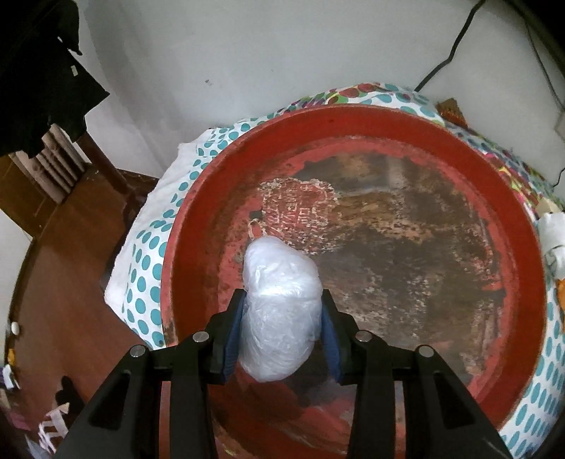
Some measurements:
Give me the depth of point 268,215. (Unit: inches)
6.9 in
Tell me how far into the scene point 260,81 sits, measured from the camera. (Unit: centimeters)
35.9 cm
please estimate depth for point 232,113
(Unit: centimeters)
46.3 cm
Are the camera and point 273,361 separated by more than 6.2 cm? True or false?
true
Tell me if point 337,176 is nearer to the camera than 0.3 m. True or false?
true
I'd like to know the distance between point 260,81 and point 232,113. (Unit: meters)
0.130 m
